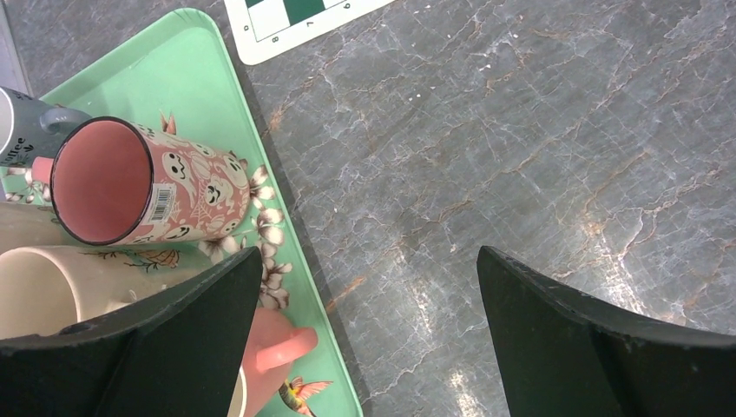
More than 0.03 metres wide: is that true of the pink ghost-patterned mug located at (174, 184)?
Yes
